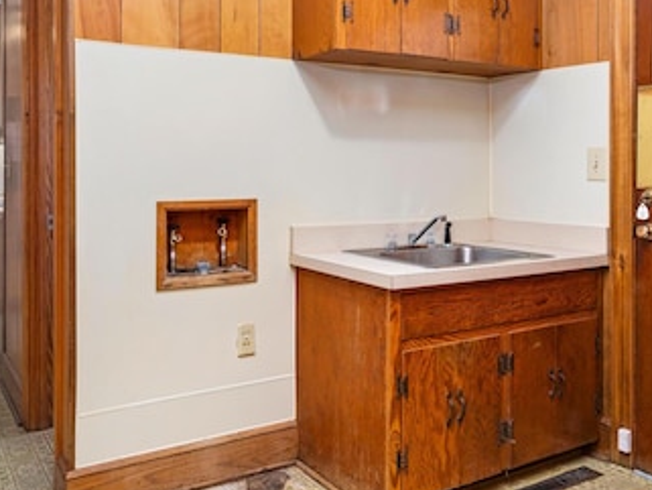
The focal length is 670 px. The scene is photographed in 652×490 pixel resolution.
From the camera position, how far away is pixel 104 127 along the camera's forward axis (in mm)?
2266

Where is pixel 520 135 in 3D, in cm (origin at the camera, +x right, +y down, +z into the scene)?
(88, -50, 301)

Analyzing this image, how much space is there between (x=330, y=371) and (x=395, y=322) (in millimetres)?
446

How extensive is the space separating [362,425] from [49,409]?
5.09 ft

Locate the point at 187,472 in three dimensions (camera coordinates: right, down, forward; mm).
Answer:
(-498, 811, 2507)

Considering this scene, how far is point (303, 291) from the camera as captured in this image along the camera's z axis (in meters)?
2.68

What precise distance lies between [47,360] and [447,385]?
1.77 metres

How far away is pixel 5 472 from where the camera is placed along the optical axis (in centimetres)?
267

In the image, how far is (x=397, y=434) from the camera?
2233mm

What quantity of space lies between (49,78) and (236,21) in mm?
976

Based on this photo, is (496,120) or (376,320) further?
(496,120)

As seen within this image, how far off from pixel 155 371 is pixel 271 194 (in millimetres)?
776

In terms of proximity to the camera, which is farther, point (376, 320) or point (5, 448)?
point (5, 448)

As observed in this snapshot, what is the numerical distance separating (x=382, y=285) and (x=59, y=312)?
3.69 ft

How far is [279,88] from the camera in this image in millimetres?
2592

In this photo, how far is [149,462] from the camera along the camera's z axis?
2431 mm

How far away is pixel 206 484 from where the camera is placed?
8.33 ft

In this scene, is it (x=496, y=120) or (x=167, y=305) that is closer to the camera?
(x=167, y=305)

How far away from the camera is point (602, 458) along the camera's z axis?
2.77m

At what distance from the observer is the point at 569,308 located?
2.65 m

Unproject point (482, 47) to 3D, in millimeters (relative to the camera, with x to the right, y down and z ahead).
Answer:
(636, -804, 2690)
